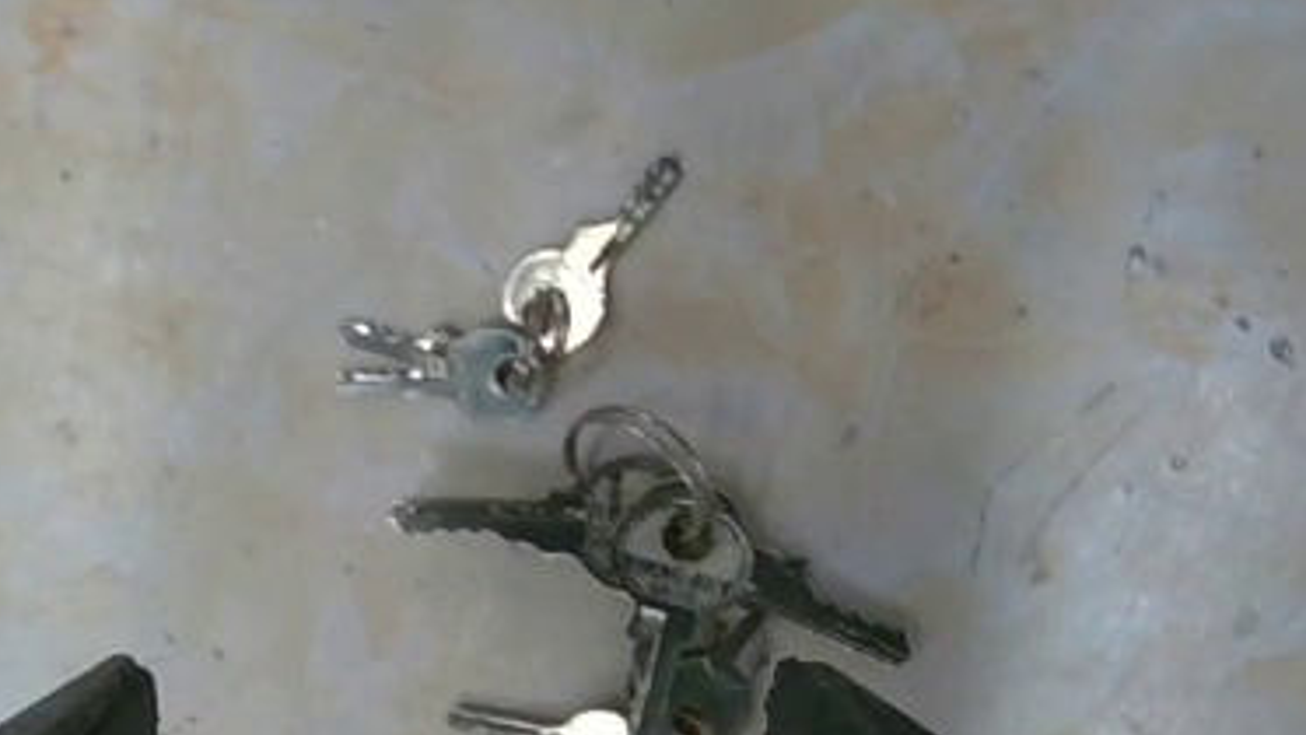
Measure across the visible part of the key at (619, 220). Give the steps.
Real size ≈ 3.0 cm
Edge pixels: (534, 326), (671, 158)
Apparent size = sqrt((671 - 534)^2 + (326 - 158)^2) = 217 px
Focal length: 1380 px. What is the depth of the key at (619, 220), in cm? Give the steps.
Distance = focal length * real size / apparent size = 1380 * 3.0 / 217 = 19.1 cm
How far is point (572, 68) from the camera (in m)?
0.188
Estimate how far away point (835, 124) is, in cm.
18.0
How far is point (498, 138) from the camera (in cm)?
19.3
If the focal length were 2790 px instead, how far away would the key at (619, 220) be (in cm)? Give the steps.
Distance = focal length * real size / apparent size = 2790 * 3.0 / 217 = 38.6 cm
